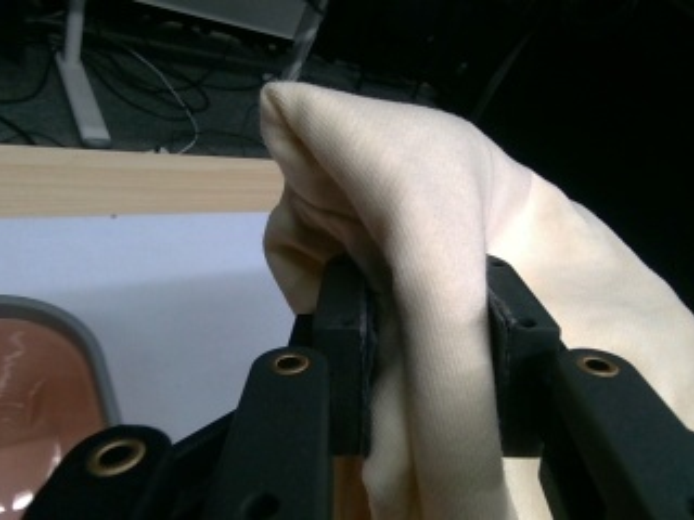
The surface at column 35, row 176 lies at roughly 377 millimetres from the camera.
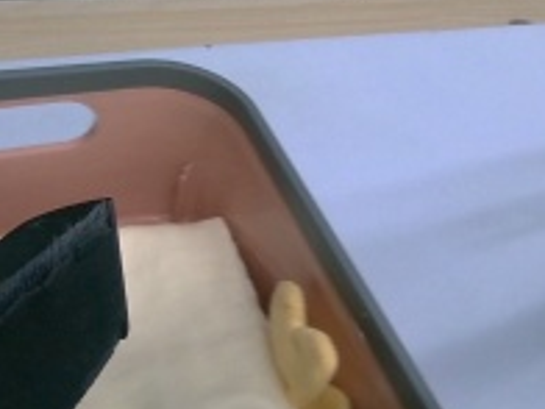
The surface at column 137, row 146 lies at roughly 276 millimetres from the camera.
